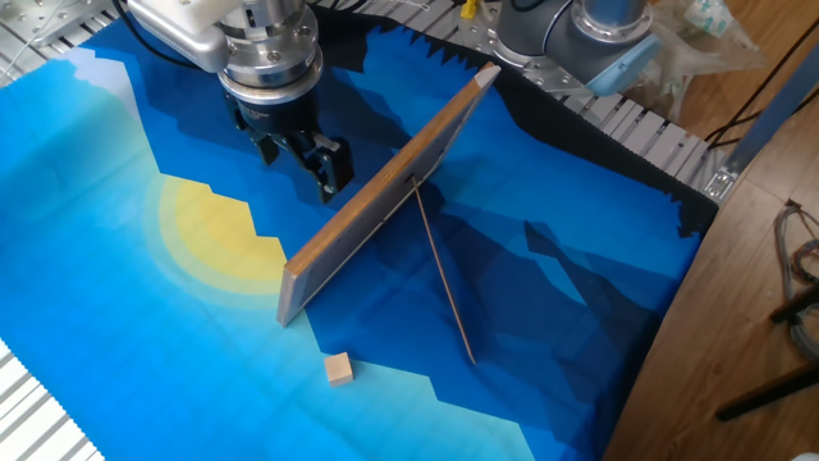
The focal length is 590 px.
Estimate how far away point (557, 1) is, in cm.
89.1
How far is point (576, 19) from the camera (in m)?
0.843
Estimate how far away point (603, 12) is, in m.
0.795
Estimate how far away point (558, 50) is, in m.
0.906
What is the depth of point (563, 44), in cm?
89.3
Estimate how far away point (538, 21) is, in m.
0.911
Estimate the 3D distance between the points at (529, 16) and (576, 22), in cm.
9.7
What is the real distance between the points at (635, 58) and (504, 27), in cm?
23.2
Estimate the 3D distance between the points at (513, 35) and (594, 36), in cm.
17.1
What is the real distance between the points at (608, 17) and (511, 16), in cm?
19.0
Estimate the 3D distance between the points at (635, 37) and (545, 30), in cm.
14.1
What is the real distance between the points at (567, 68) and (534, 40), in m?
0.072
